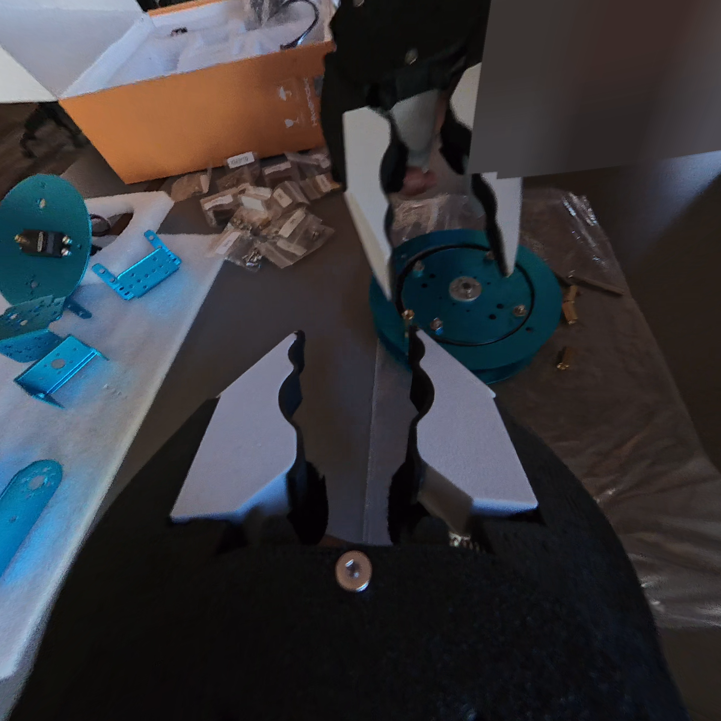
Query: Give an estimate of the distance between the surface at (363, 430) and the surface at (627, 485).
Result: 14.0 centimetres.
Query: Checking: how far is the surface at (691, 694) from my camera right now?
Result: 11.7 centimetres.
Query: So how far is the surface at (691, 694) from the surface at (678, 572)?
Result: 4.2 centimetres.
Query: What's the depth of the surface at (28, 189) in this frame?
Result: 26.5 centimetres.
